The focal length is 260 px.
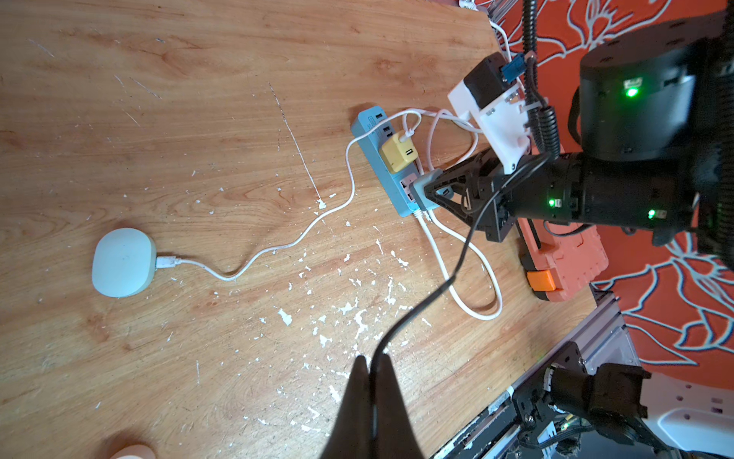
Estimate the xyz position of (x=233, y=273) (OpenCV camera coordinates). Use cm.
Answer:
(-15.7, 5.4, 29.2)

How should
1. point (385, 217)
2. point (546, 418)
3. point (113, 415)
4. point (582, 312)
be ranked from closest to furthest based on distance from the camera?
1. point (113, 415)
2. point (385, 217)
3. point (546, 418)
4. point (582, 312)

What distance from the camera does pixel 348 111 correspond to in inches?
16.00

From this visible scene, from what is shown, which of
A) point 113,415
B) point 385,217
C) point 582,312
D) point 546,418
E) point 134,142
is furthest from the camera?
point 582,312

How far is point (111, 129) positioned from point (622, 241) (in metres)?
0.91

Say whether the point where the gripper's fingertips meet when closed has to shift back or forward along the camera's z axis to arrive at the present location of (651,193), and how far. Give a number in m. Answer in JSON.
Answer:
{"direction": "forward", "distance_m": 0.073}

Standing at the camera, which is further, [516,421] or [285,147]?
[516,421]

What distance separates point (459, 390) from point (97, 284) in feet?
1.45

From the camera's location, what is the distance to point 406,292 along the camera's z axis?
0.38 meters

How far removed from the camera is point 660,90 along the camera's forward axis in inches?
5.64

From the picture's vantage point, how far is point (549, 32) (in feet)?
2.01

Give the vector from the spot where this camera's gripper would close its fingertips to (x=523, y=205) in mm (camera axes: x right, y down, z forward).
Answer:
(145, -65, 151)

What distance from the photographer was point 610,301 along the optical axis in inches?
23.80

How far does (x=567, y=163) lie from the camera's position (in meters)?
0.21

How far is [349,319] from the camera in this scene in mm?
336

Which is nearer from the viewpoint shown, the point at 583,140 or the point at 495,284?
the point at 583,140

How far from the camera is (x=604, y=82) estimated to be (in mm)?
156

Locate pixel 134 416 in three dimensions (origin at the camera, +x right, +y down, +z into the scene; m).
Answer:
(-0.216, 0.166, 0.234)

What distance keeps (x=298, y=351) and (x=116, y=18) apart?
1.375ft

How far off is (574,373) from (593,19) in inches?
26.05

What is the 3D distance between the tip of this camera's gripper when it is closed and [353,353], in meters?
0.26

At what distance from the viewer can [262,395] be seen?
278mm

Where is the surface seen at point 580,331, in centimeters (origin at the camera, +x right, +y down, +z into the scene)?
(43.4, 21.2, 53.2)

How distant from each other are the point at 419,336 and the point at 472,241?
18.6 centimetres

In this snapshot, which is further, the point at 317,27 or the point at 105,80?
the point at 317,27

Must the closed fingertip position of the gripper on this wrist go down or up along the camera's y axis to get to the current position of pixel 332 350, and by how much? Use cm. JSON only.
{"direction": "down", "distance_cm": 9.8}

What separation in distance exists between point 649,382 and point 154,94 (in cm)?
72.8
